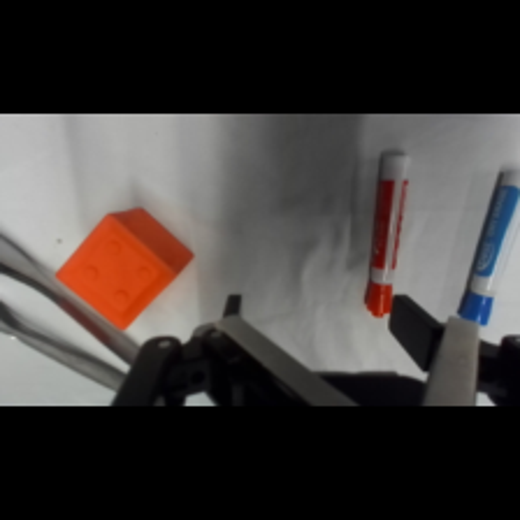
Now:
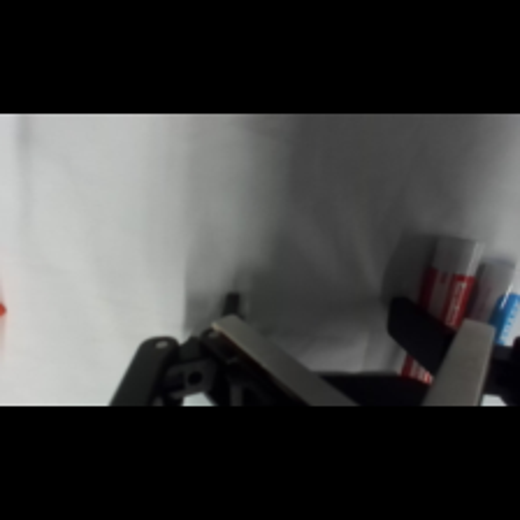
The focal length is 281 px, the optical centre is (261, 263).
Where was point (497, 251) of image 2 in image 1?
out of view
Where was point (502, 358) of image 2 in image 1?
on the gripper
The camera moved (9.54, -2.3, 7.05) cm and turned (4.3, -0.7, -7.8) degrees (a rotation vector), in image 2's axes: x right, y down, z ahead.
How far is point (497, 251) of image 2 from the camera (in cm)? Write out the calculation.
In image 1: out of view, so can't triangulate
Depth ≈ 15.0 cm
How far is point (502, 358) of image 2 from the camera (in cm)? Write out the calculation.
In image 1: it moves with the camera, so can't triangulate
Depth ≈ 10.1 cm
